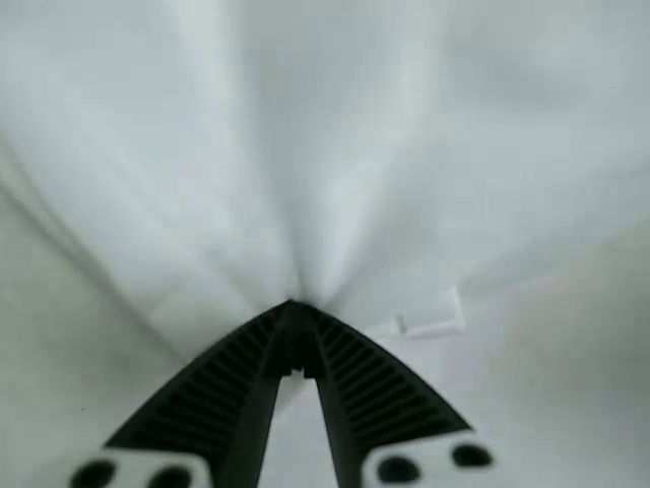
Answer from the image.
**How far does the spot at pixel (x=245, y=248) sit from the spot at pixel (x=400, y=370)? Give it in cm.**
Around 6.0 centimeters.

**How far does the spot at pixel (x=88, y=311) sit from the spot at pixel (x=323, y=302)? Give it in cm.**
Around 6.5 centimeters.

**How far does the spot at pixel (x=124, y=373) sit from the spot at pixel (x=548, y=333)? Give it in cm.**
Around 11.3 centimeters.

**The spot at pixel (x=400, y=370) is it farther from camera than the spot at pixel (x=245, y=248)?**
no

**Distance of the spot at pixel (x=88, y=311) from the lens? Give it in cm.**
12.0 centimeters from the camera.

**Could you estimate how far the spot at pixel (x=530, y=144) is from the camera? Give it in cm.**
Its depth is about 11.9 centimeters.

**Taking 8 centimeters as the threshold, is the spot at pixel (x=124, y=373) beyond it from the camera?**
yes

